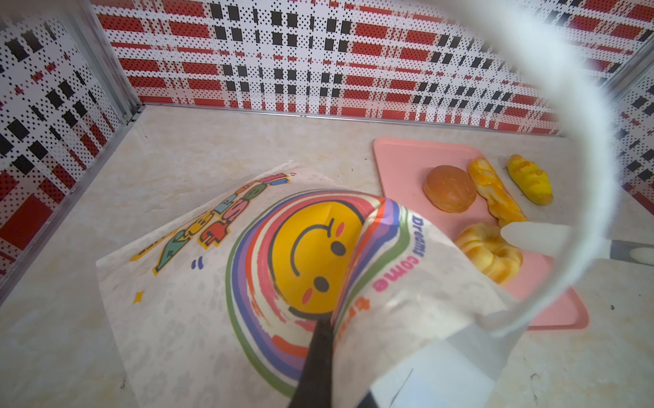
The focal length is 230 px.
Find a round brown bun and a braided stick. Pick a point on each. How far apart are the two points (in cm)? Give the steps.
Round brown bun: pixel (450, 189), depth: about 40.7 cm
Braided stick: pixel (496, 192), depth: about 43.9 cm
Gap across the image: about 10.5 cm
Depth gap = 43.9 - 40.7 = 3.2 cm
Total distance = sqrt(gap across the image^2 + depth gap^2) = sqrt(10.5^2 + 3.2^2) = 11.0 cm
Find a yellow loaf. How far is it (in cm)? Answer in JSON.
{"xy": [530, 180], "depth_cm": 48.3}
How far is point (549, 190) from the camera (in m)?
0.466
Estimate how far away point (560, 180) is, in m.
0.542
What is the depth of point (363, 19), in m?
0.472
